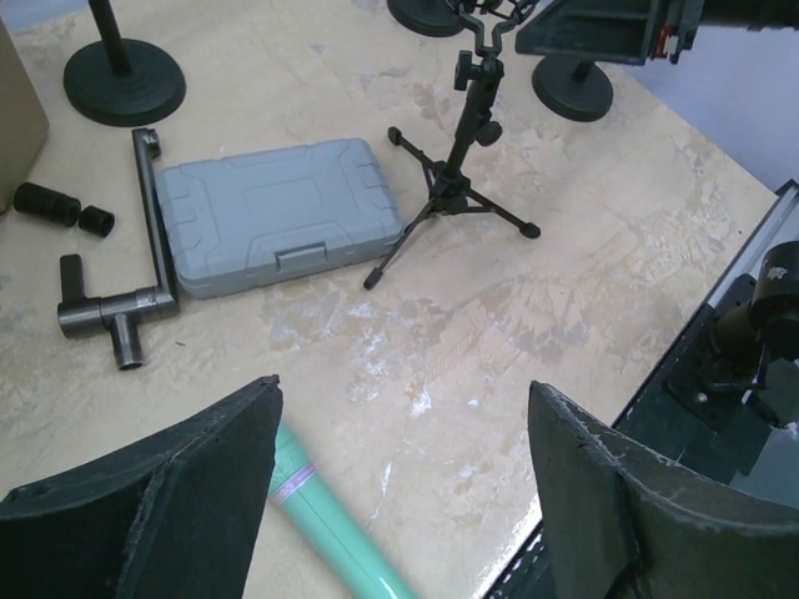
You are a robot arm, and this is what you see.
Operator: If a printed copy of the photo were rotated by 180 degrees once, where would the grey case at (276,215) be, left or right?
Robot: right
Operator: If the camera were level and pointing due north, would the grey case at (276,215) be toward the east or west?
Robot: west
